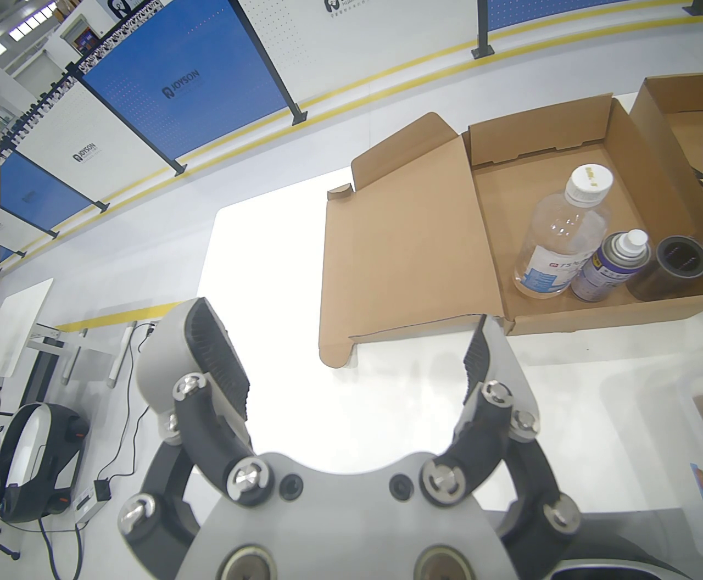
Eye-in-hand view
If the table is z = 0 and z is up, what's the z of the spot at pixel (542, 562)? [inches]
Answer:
11.9 inches
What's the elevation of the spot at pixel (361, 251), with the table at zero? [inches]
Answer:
0.7 inches
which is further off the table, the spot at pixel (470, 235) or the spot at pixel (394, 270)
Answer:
the spot at pixel (470, 235)
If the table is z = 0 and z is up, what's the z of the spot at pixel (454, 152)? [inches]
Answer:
2.5 inches
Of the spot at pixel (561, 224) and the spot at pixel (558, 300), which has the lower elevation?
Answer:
the spot at pixel (558, 300)
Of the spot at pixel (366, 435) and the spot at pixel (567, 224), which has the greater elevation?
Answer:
the spot at pixel (567, 224)
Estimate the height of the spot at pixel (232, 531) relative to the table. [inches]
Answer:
13.0 inches
